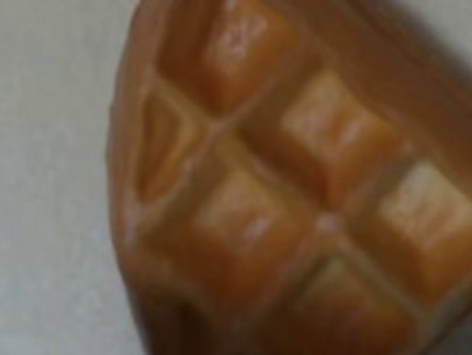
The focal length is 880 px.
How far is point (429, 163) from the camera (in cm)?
14.1
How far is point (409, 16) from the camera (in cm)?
16.8
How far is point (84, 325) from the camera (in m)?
0.18
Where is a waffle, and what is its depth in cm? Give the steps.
Pixel: (320, 199)
Edge pixels: (117, 79), (426, 352)
Span in the image = √((426 − 117)² + (352 − 79)²) = 412 px
True span ≈ 6.9 cm
Depth = focal length × true span ÷ span in the image = 880 × 6.9 ÷ 412 = 14.7 cm
